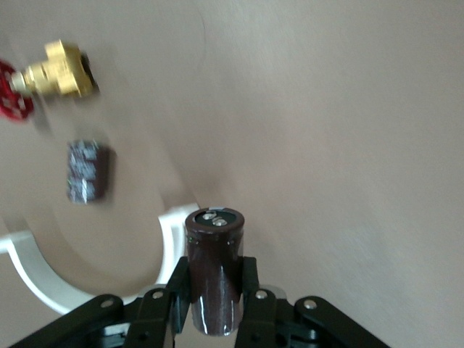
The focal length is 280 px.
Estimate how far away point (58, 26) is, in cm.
22.8
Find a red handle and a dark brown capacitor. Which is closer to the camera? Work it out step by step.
Red handle: at (15, 104), depth ≈ 22.3 cm
Dark brown capacitor: at (214, 268), depth ≈ 13.5 cm
Comparison: 13.5 < 22.3
Closer: dark brown capacitor
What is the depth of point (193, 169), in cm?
23.4
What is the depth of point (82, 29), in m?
0.226
